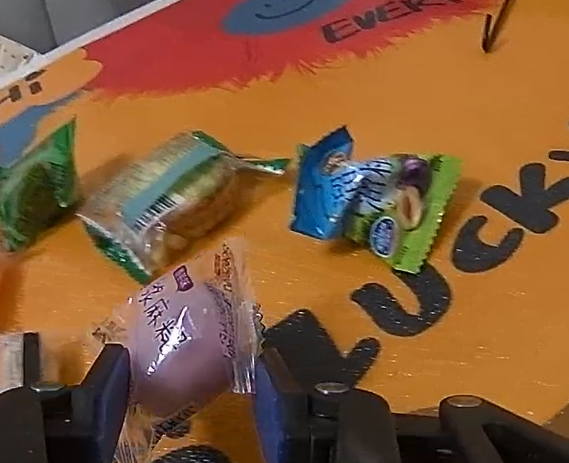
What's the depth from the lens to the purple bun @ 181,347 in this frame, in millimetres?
135 mm
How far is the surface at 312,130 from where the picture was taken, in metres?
0.293 m
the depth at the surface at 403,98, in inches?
11.6 in
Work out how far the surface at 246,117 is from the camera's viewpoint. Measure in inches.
12.5 in
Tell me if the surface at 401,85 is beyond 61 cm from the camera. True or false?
False
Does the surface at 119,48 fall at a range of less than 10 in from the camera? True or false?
False
